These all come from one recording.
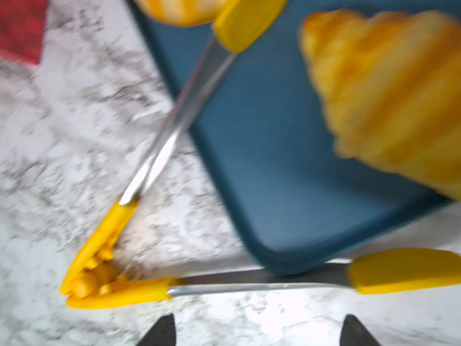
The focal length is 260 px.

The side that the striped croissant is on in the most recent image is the right.
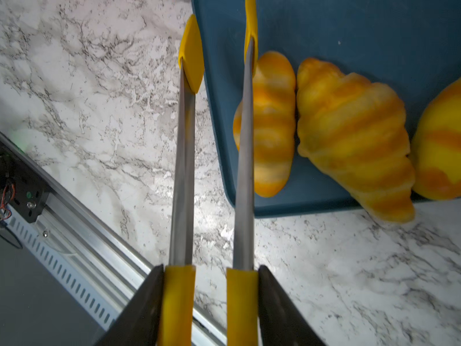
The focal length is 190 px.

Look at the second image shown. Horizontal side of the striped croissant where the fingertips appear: left
